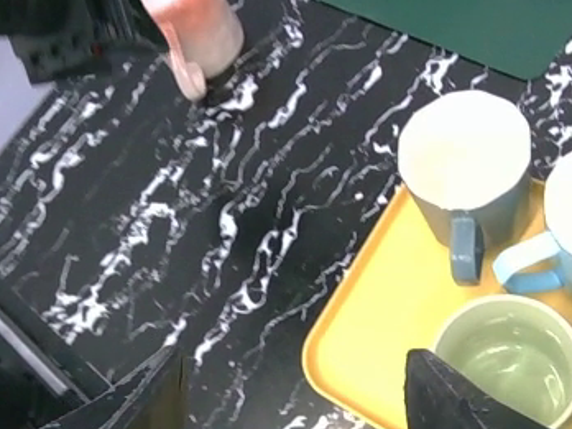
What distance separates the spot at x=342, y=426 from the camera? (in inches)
18.3 in
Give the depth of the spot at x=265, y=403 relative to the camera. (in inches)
19.5 in
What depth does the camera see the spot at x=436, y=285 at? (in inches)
19.1 in
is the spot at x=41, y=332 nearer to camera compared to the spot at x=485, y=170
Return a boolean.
false
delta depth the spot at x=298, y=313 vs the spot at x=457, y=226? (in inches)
4.9 in
